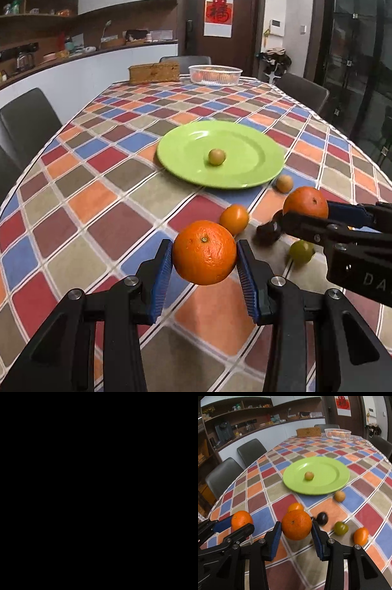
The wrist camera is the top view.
* **the orange at (204, 252) - width:** 1.4 in.
* **nearest to cam (the green plate at (246, 156)|the orange at (204, 252)):** The orange.
